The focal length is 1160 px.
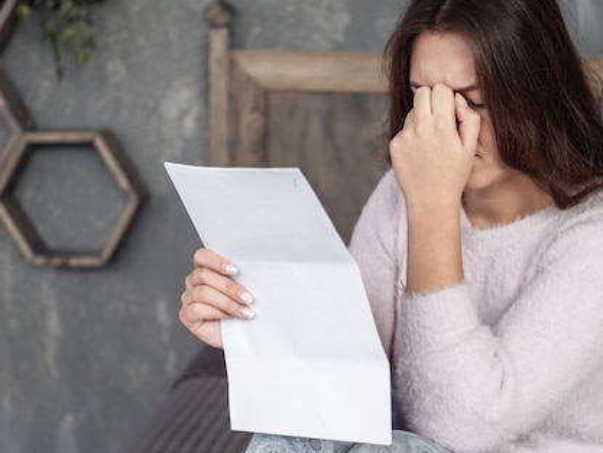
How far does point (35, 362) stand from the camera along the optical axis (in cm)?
270

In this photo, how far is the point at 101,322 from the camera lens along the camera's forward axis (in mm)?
2649

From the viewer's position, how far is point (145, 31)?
249 centimetres

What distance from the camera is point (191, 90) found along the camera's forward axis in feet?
8.17

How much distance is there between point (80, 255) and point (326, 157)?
60 centimetres

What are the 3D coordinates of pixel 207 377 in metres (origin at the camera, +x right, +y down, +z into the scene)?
(-0.17, 0.28, 2.16)

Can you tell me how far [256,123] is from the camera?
7.97ft

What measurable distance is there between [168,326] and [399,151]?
4.96 ft

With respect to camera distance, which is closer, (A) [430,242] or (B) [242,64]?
(A) [430,242]

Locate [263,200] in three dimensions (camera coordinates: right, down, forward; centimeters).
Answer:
(-3, -2, 104)

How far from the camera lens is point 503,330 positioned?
117cm

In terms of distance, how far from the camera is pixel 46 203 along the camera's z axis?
2.60 m

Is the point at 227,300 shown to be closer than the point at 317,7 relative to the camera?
Yes

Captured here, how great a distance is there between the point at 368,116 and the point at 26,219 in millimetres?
806

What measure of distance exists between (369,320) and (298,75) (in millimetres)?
1408

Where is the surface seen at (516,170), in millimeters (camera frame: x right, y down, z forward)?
(234, -61, 1260)

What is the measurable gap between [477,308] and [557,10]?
0.34 m

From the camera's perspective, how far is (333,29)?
7.87ft

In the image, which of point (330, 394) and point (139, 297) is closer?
point (330, 394)

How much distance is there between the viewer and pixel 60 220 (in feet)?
8.55

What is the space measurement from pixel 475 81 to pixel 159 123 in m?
1.40
